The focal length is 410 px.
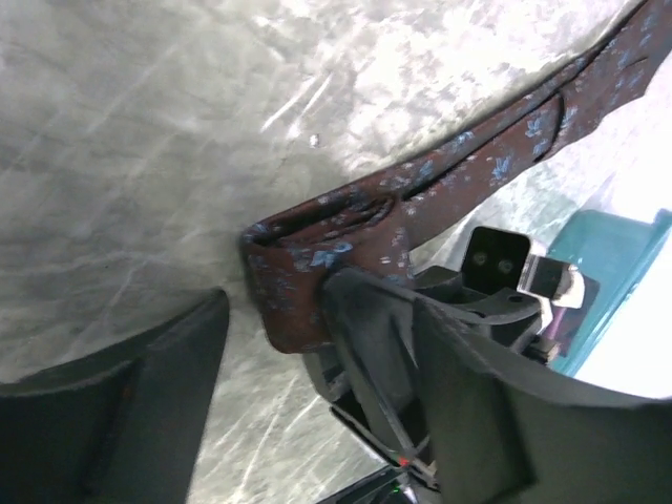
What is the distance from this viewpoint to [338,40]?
0.426ft

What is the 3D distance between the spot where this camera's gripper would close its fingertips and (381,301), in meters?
0.023

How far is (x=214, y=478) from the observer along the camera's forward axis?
0.696 feet

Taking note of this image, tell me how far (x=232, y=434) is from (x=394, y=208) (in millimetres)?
138

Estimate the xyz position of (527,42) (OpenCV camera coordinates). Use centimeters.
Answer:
(9.9, -10.9, 21.0)

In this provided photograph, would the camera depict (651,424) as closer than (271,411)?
Yes

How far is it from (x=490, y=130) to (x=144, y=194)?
0.169 m

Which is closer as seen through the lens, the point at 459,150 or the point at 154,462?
the point at 154,462

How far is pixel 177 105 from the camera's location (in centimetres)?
10.6

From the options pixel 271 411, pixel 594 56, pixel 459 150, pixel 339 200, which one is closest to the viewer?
pixel 339 200

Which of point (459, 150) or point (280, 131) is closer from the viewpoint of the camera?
point (280, 131)

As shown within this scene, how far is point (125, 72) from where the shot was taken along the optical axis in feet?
0.309

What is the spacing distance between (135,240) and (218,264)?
31 millimetres

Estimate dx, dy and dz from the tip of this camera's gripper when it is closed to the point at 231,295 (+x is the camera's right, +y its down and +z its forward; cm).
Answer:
(-3.3, -0.2, 0.5)

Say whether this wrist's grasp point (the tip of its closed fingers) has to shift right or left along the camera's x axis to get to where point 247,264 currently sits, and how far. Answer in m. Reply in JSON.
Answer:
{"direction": "left", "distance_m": 0.026}

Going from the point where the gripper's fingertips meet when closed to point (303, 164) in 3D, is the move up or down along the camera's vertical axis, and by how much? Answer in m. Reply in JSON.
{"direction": "up", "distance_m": 0.050}

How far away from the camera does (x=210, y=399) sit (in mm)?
126

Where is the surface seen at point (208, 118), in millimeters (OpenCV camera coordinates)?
(-35, -38, 113)

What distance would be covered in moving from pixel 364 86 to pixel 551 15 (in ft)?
0.454

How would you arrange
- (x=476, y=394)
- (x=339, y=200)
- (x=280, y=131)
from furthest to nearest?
1. (x=339, y=200)
2. (x=280, y=131)
3. (x=476, y=394)

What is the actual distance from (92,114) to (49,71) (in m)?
0.011

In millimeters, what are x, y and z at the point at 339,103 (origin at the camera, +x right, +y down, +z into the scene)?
(2, -53, 143)

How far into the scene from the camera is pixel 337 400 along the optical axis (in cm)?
19.3

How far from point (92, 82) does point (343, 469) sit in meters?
0.350

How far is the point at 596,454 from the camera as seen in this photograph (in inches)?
1.85

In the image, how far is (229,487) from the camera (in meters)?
0.228

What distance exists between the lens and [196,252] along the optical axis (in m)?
0.133
